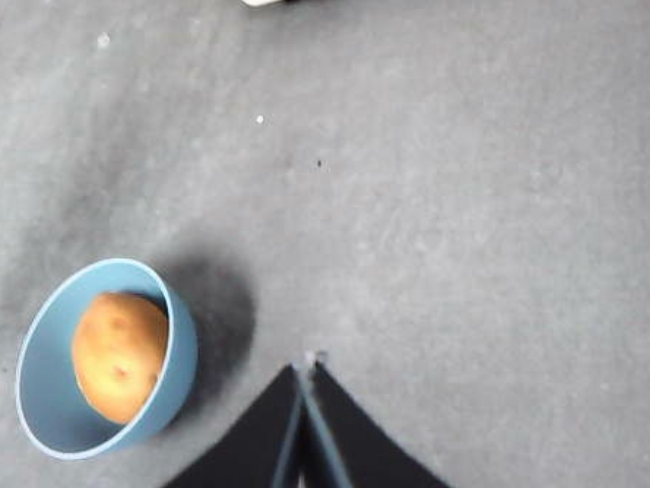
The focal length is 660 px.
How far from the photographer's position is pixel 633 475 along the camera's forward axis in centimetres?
29.1

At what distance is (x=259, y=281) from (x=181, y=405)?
0.295ft

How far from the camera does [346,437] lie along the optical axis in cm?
9.7

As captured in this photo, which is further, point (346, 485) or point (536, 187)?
point (536, 187)

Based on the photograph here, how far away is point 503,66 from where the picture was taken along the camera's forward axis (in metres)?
0.40

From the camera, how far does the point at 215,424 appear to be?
39.5cm

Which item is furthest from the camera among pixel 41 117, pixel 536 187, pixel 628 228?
pixel 41 117

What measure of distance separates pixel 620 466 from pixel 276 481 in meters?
0.26

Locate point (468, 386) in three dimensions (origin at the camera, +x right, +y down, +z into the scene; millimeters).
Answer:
(73, 73, 336)

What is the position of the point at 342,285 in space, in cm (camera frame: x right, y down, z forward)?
(1.0, 2.5, 39.1)

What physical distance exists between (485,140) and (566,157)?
0.05 m

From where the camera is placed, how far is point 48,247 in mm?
525

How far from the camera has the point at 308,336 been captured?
389mm

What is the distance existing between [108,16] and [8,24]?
159mm

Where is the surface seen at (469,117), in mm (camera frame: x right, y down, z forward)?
(86, -75, 396)

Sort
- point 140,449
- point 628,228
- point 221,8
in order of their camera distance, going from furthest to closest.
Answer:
point 221,8, point 140,449, point 628,228

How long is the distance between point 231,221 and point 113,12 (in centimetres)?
28.9

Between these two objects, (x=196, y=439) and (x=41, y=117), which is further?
(x=41, y=117)

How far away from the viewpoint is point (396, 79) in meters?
0.43

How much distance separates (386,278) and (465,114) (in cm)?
11.0

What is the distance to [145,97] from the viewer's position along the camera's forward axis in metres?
0.54

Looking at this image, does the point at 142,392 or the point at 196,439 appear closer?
the point at 142,392

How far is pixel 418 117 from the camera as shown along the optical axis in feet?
1.35
